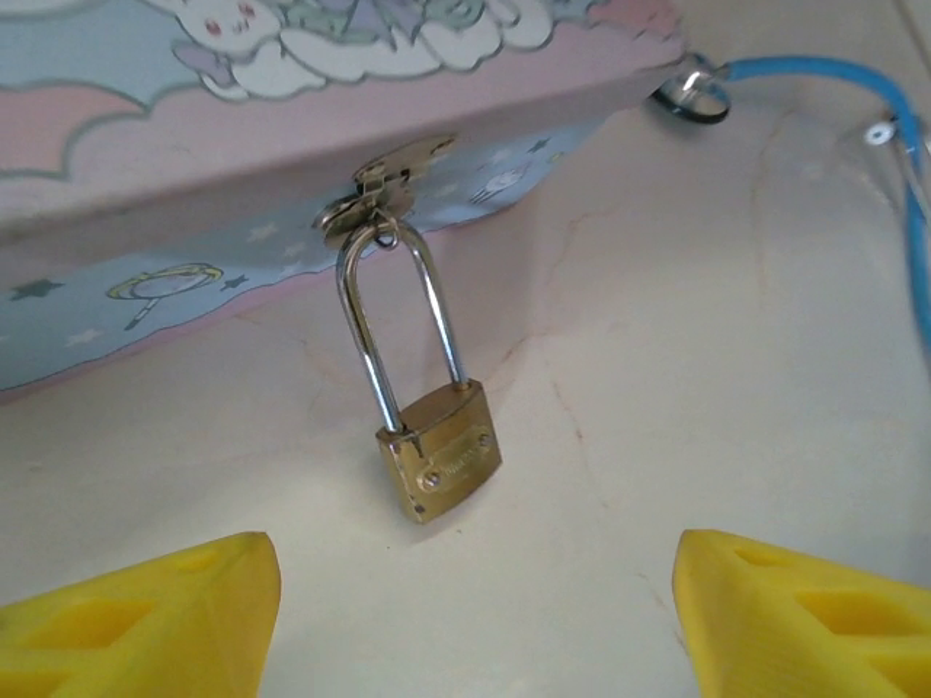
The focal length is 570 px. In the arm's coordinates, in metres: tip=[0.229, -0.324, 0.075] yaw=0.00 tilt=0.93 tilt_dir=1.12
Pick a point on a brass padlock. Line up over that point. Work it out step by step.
Brass padlock: at (440, 452)
Where the gripper would land: (361, 562)
Offset right in the image ≈ 0.012 m
Offset up in the image ≈ 0.025 m
Image right, in the arm's axes = (cos(yaw), sin(yaw)) = (cos(0.00), sin(0.00)) = (1.000, 0.000)
Image up, in the arm's axes = (-sin(yaw), cos(yaw)) = (0.000, 1.000)
Move = offset right · image right + offset up · image up = 0.012 · (1.000, 0.000) + 0.025 · (0.000, 1.000) = (0.012, 0.025) m
Goal = tip + move = (0.229, -0.324) + (0.012, 0.025) = (0.241, -0.299) m
Length of the move = √(0.012² + 0.025²) = 0.028 m
Lined up before the move (within 0.02 m)? 0.028 ≥ 0.02, so no
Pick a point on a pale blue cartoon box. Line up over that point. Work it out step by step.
Pale blue cartoon box: at (220, 131)
Where the gripper would land: (361, 562)
Offset right in the image ≈ -0.048 m
Offset up in the image ≈ 0.054 m
Image right, in the arm's axes = (cos(yaw), sin(yaw)) = (cos(0.00), sin(0.00)) = (1.000, 0.000)
Image up, in the arm's axes = (-sin(yaw), cos(yaw)) = (0.000, 1.000)
Move = offset right · image right + offset up · image up = -0.048 · (1.000, 0.000) + 0.054 · (0.000, 1.000) = (-0.048, 0.054) m
Goal = tip + move = (0.229, -0.324) + (-0.048, 0.054) = (0.181, -0.270) m
Length of the move = √((-0.048)² + 0.054²) = 0.072 m
Lined up before the move (within 0.02 m)? 0.072 ≥ 0.02, so no
